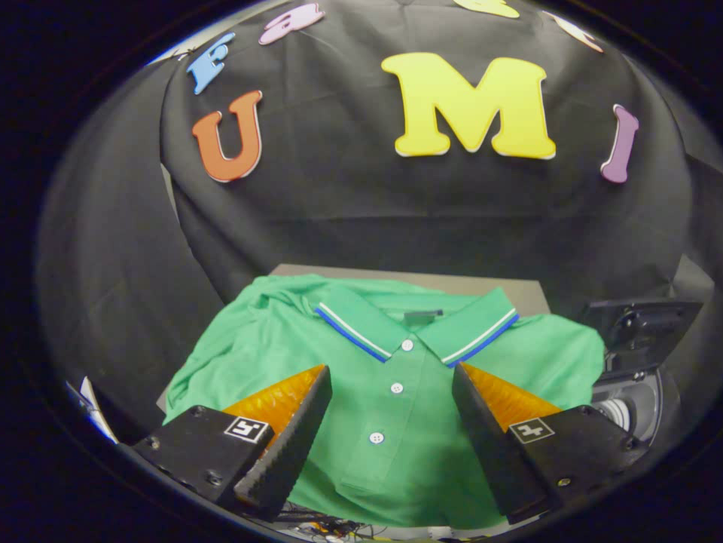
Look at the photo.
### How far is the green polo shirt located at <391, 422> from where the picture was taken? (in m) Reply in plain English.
The camera sees the green polo shirt located at <391, 422> at a depth of 0.123m.

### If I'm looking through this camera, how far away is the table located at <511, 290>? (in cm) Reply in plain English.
From the viewpoint of this photo, the table located at <511, 290> is 23.8cm away.

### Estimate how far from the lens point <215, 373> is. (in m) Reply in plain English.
Point <215, 373> has a depth from the camera of 0.171m.

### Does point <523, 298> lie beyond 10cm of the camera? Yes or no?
Yes

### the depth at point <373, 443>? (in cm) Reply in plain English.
In camera coordinates, point <373, 443> has a depth of 11.2cm.

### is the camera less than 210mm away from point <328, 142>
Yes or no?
No

